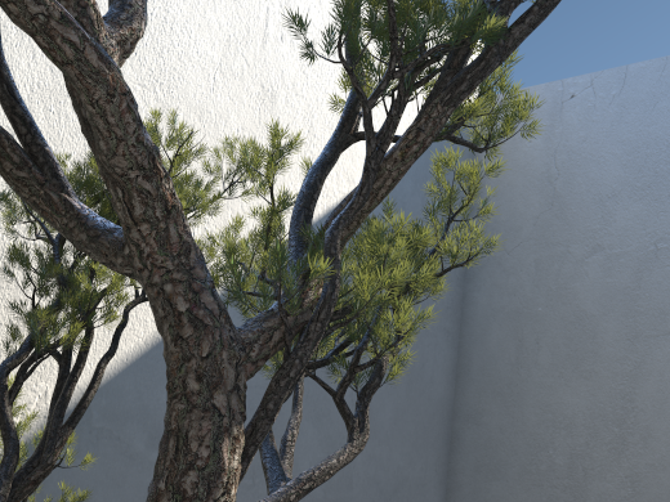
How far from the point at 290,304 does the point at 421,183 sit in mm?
3125

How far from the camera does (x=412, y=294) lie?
2.32 m

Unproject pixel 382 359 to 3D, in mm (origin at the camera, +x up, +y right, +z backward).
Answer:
(-211, 92, -2215)

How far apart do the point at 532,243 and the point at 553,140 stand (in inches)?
16.9

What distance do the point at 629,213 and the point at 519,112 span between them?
238 centimetres

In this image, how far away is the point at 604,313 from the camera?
450 cm

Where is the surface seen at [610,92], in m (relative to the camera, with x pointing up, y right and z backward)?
(0.61, 1.08, -4.72)

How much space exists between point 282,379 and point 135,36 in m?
0.58

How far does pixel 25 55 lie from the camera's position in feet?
11.5

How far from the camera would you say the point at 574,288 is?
462 centimetres

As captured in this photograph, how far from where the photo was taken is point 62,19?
1.51 metres

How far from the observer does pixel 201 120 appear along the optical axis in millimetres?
3992

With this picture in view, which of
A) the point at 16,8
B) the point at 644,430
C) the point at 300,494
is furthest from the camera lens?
the point at 644,430

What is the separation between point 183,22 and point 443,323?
1.72m

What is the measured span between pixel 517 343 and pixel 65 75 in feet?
11.3

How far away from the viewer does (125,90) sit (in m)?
1.57

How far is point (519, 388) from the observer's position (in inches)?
184

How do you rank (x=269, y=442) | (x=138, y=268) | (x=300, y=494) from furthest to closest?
1. (x=269, y=442)
2. (x=300, y=494)
3. (x=138, y=268)

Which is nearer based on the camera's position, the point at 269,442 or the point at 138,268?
the point at 138,268

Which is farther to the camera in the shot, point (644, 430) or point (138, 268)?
point (644, 430)

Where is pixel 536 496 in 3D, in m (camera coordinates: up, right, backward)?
(-0.97, 0.80, -4.51)

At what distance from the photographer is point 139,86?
3.81m
